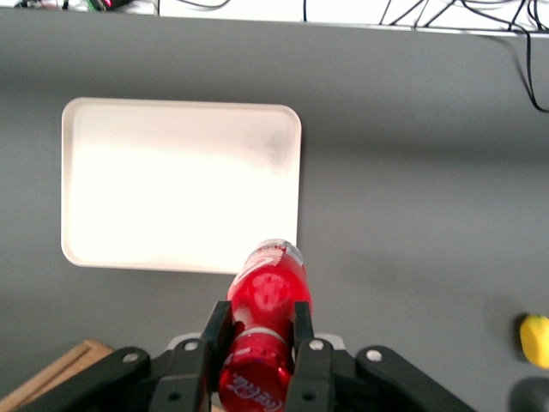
Between the point at (312, 389) and the yellow lemon at (533, 340), the nearer to the camera turns out to be the point at (312, 389).
As the crow flies, the bottle at (268, 296) to the yellow lemon at (533, 340) is 0.552 meters.
Relative to the camera, the point at (473, 57) sits at a depth of 0.515 meters.
Depth-wise, of the bottle at (268, 296) and the point at (317, 309), the nearer is the bottle at (268, 296).
